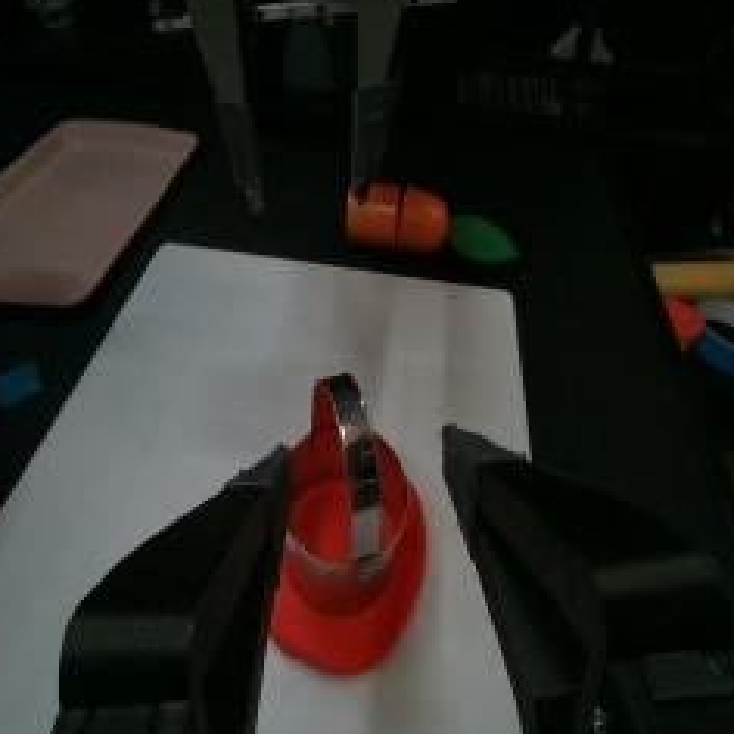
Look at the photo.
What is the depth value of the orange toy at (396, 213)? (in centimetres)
36.5 cm
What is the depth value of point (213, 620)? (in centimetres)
7.7 cm
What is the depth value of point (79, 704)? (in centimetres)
6.7 cm
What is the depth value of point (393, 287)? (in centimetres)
35.5 cm
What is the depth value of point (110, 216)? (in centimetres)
39.8 cm
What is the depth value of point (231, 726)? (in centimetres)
9.7 cm
